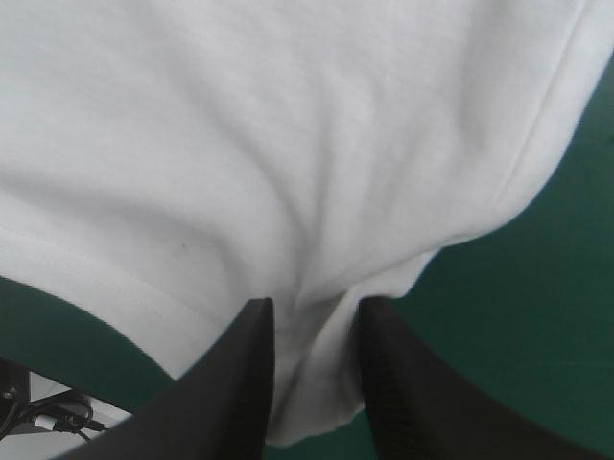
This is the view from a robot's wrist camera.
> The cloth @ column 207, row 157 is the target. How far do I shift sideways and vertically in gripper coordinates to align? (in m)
Left 0.031 meters, then up 0.037 meters
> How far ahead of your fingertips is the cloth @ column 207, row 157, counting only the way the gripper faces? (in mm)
35 millimeters
